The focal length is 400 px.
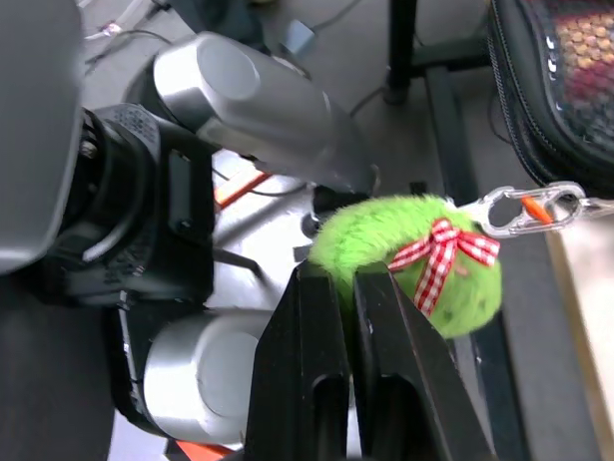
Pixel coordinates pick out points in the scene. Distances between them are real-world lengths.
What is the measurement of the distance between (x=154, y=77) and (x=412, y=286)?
0.262 m

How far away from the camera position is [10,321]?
0.176 metres

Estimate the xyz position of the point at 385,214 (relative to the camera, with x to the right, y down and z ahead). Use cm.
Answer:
(2.1, -0.4, 10.7)

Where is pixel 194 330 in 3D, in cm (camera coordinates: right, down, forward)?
(-6.8, 6.1, 23.7)

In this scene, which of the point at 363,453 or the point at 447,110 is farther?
the point at 447,110

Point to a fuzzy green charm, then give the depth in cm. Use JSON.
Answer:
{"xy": [411, 259], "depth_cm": 10.2}

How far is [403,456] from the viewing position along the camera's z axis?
0.065 m

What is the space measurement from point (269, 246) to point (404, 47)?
0.539 metres

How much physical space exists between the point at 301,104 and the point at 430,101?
0.578 metres

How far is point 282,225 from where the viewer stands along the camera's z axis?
3.238 ft

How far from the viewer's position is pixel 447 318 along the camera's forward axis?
119 mm

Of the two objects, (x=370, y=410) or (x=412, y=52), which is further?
(x=412, y=52)

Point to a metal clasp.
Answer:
(522,209)

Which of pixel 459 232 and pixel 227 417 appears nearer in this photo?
pixel 459 232

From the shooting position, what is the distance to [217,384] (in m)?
0.235

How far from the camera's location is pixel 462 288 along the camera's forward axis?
0.386 ft

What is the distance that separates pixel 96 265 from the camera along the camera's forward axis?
0.197m

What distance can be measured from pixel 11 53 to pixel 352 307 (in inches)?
5.66

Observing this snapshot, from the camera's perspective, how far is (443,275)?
103 millimetres
